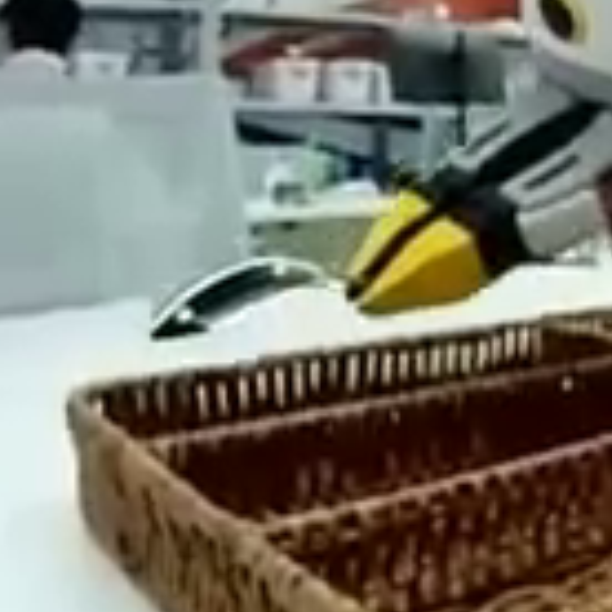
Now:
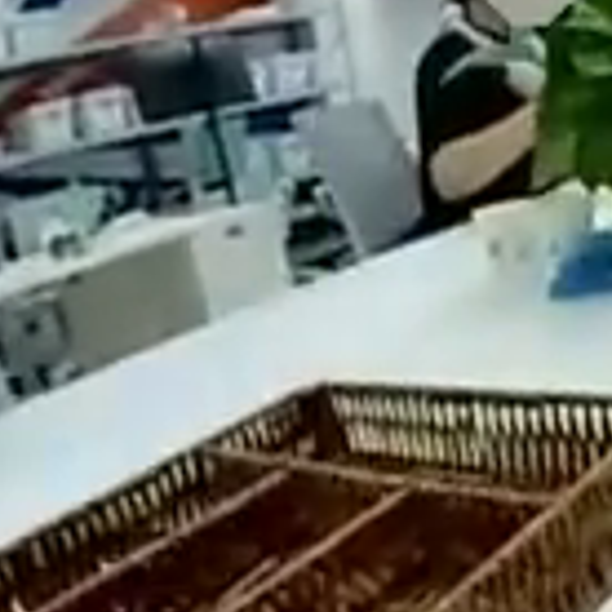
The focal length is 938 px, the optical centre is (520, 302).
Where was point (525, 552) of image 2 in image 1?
out of view
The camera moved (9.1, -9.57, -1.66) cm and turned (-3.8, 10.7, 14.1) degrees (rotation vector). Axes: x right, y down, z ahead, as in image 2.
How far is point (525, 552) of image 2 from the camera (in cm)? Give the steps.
In image 1: out of view, so can't triangulate
Estimated depth ≈ 35.0 cm
